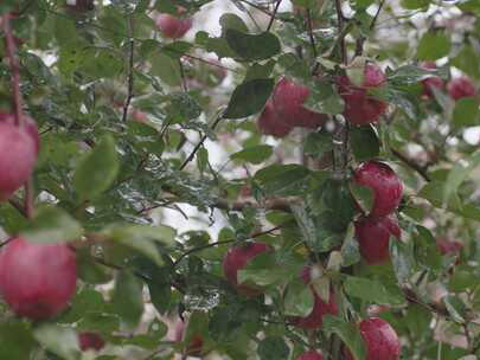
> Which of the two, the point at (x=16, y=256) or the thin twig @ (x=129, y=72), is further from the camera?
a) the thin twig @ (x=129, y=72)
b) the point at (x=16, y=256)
a) the thin twig @ (x=129, y=72)
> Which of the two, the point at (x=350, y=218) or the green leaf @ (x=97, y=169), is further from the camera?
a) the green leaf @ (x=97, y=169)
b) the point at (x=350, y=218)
b) the point at (x=350, y=218)
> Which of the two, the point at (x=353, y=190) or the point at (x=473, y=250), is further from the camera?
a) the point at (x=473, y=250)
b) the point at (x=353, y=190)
a) the point at (x=473, y=250)
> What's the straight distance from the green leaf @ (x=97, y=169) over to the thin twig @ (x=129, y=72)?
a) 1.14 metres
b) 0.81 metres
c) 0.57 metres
b) 0.81 metres
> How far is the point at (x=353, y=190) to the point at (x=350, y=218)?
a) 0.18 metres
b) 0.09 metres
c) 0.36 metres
b) 0.09 metres
